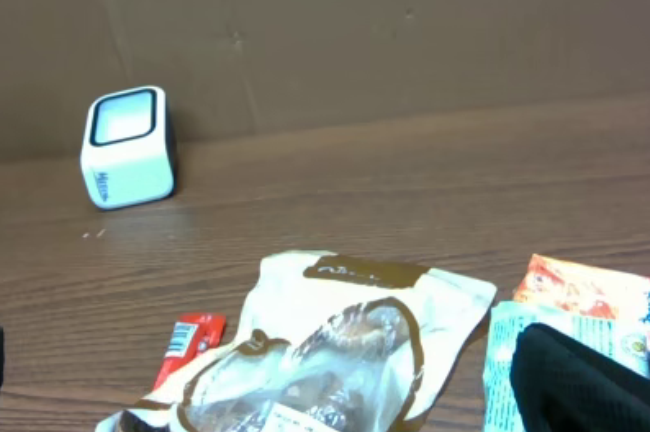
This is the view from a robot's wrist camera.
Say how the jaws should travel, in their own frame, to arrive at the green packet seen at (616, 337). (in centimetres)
18.2 cm right, 12.7 cm down, 13.6 cm forward

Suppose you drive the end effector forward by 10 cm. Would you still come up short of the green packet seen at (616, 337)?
Yes

